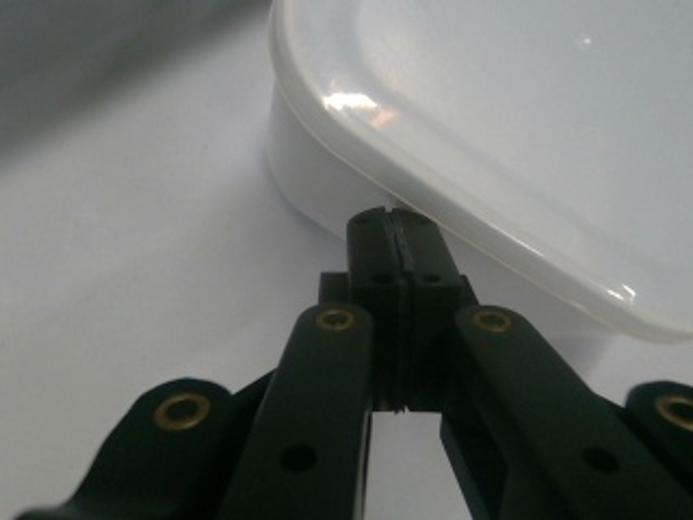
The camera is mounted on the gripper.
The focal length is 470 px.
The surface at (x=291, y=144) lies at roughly 135 mm from the camera.
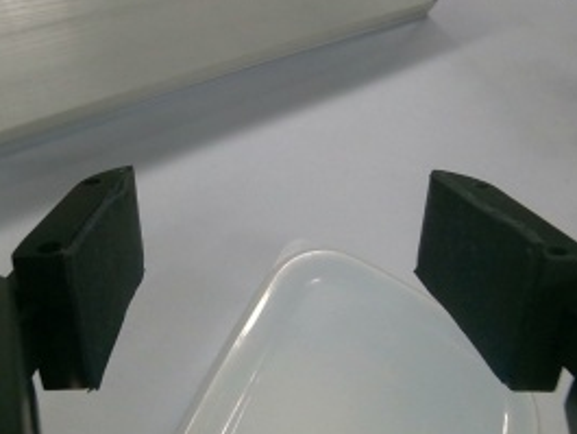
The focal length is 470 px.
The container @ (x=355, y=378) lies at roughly 229 mm from the camera.
